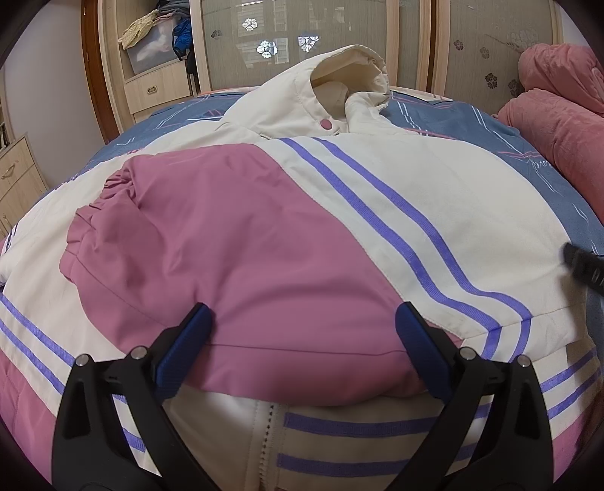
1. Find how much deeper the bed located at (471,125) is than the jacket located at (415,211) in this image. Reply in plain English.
From the viewpoint, the bed located at (471,125) is farther than the jacket located at (415,211) by approximately 32 centimetres.
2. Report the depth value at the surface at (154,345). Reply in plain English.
The distance between the camera and the surface at (154,345) comes out to 7 centimetres.
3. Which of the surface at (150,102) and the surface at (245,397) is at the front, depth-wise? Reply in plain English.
Between the surface at (150,102) and the surface at (245,397), the one that comes first in depth is the surface at (245,397).
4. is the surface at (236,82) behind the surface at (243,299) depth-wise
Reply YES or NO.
YES
